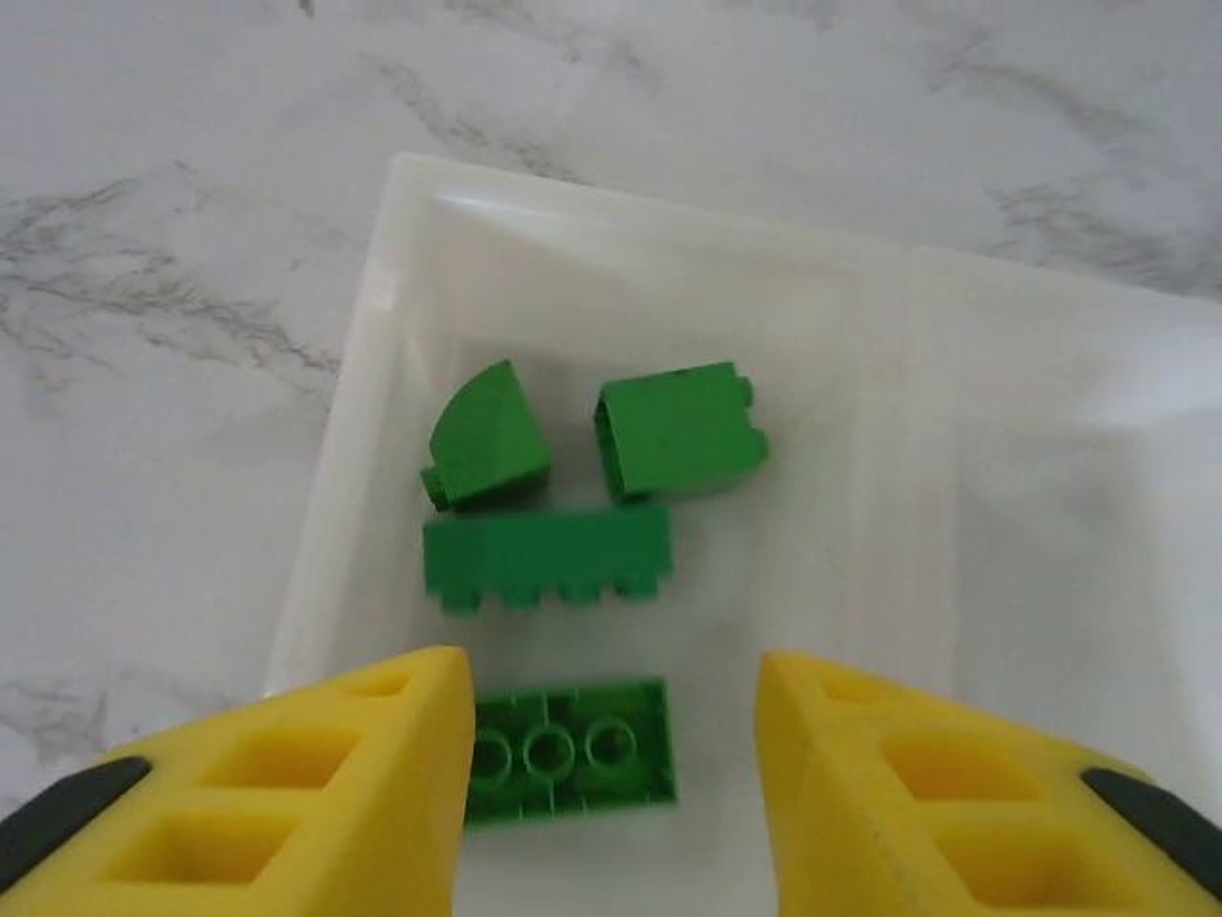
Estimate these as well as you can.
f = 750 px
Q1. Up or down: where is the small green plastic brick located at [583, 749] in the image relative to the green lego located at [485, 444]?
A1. Down

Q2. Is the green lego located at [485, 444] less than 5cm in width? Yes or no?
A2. Yes

